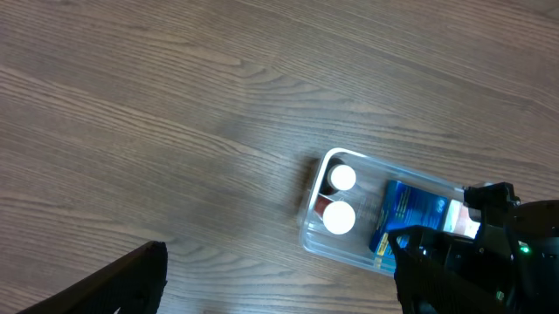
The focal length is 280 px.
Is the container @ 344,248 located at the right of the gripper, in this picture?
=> Yes
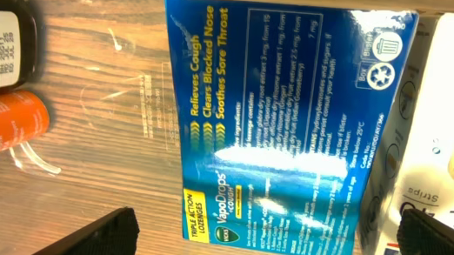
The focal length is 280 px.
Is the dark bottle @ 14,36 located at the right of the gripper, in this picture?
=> No
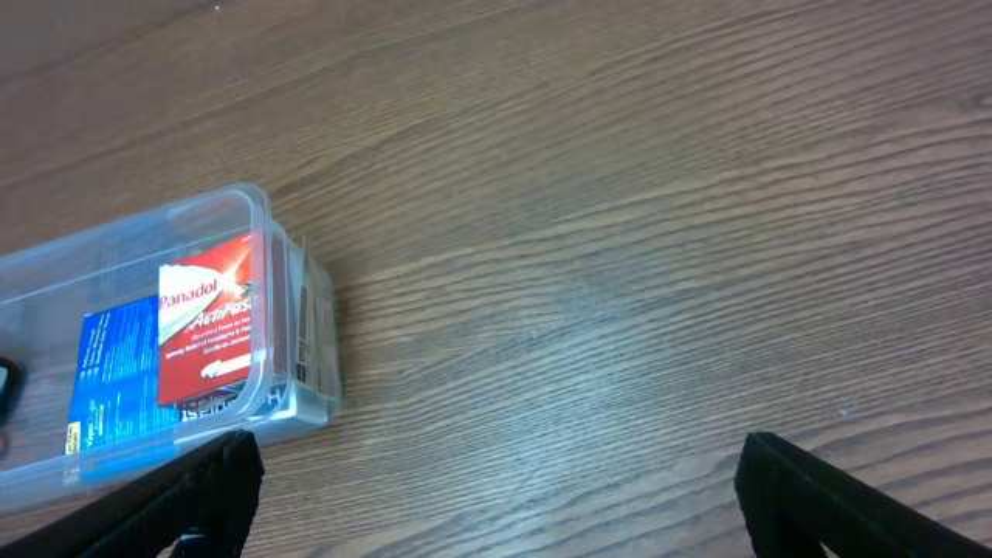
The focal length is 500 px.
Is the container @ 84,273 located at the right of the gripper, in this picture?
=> No
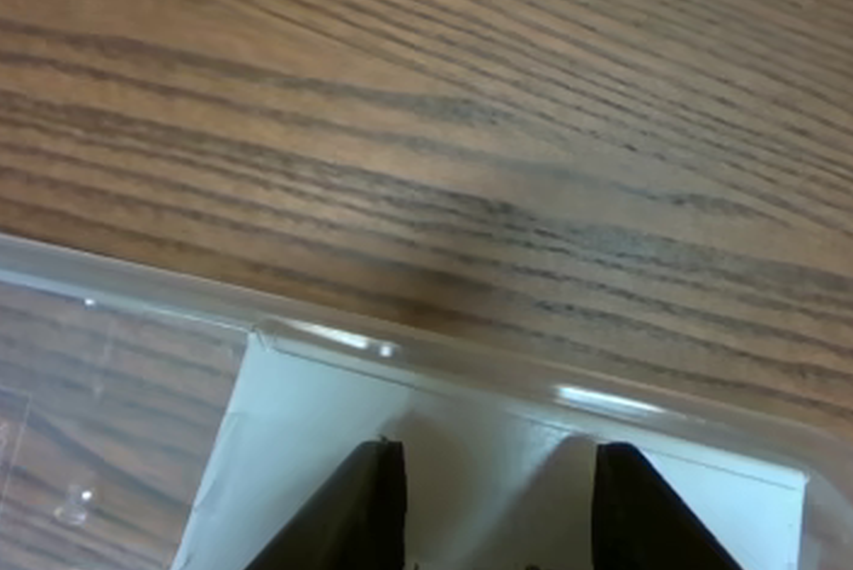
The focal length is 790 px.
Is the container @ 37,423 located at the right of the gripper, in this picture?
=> No
